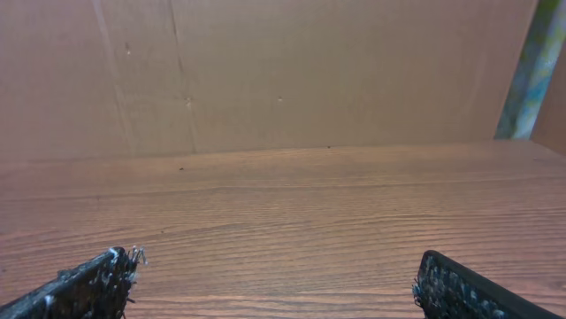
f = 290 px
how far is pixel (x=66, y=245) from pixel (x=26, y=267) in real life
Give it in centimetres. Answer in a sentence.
The distance is about 4.3 centimeters.
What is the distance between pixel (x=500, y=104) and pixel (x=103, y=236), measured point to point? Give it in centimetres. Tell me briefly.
About 77.4 centimeters apart.
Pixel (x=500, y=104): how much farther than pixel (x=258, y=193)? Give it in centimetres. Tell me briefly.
12.1 centimeters behind.
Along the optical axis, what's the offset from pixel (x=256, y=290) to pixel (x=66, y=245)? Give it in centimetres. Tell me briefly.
Roughly 7.8 centimeters.
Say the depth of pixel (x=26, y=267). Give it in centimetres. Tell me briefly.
Around 35.1 centimeters.
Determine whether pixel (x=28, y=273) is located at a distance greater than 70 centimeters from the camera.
no
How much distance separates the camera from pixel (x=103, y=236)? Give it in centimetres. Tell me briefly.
Depth: 39.8 centimeters.
